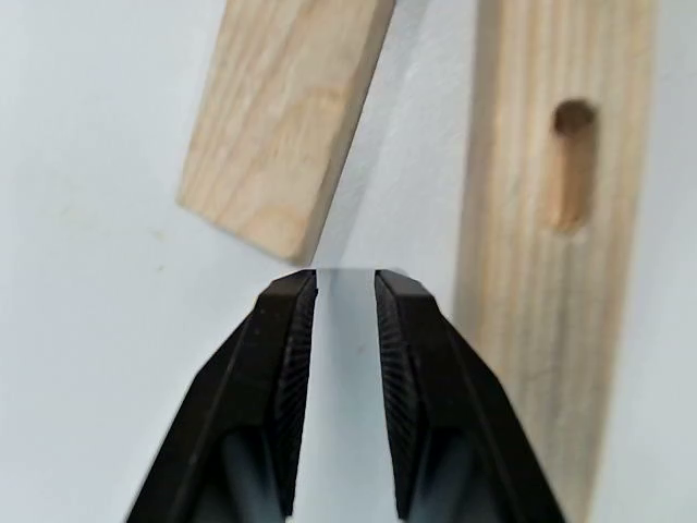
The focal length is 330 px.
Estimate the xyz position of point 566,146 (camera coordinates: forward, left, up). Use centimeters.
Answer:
(8.3, -5.5, 3.1)

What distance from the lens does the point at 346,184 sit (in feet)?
0.327

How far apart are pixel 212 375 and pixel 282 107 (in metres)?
0.071

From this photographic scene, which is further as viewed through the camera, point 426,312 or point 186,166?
point 186,166

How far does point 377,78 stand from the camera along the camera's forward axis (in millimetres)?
94

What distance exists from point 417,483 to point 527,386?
0.154ft

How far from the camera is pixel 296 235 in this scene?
0.316ft

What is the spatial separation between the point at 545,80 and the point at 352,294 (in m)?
0.075

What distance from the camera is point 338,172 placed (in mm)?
98

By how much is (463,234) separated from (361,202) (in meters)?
0.032

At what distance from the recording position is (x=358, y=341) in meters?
0.106

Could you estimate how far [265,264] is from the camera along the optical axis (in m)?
0.103

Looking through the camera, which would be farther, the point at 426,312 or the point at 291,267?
the point at 291,267

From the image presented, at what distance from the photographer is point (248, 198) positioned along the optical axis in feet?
0.314

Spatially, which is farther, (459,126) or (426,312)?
(459,126)

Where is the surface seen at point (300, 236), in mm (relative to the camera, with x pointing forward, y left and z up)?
(97, 14, 10)

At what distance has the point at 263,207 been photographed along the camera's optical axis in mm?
96

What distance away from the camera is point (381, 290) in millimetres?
85

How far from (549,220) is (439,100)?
0.146 ft

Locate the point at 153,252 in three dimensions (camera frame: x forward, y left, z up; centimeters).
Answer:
(10.5, 6.1, 0.6)
